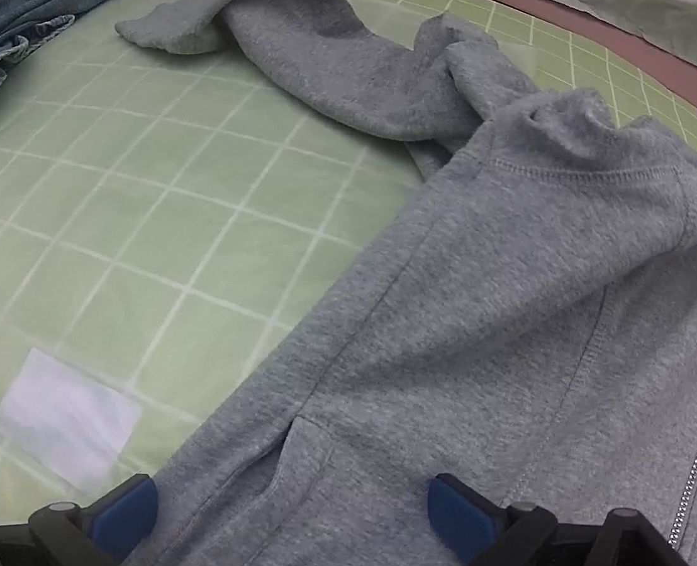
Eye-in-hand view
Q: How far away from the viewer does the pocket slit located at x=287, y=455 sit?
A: 134 mm.
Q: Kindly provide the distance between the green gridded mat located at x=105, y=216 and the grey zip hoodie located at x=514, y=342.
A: 186 mm.
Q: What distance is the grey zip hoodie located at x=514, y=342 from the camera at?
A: 156 mm.
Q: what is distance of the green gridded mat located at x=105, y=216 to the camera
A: 202 mm.
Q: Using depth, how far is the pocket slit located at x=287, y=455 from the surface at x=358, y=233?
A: 108 mm.
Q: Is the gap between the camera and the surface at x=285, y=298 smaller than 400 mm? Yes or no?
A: Yes.
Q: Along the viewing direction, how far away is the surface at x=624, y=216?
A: 150 mm.
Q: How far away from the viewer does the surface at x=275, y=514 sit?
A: 127 mm.
